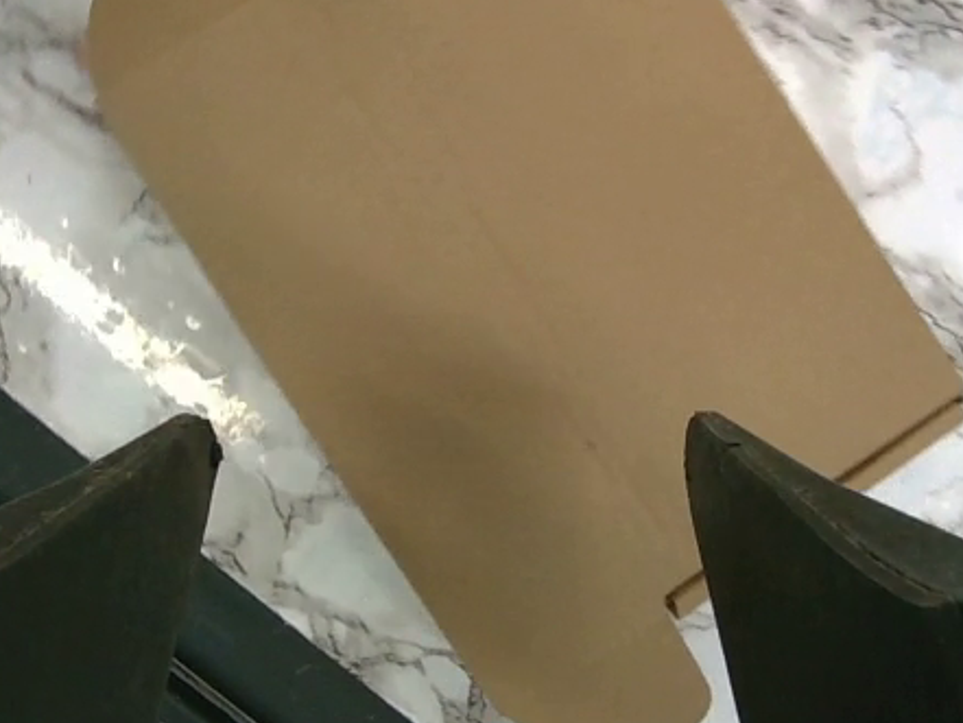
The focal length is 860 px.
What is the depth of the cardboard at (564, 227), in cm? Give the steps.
True size ≈ 13.8 cm
Opposite edges: (295, 404), (775, 89)
Apparent size = √((775 - 295)² + (404 - 89)²) = 574 px
Distance from the camera = focal length × true size / apparent size = 860 × 13.8 / 574 = 20.7 cm
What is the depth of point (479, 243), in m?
0.204
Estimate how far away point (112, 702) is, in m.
0.109
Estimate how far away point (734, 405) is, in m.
0.207
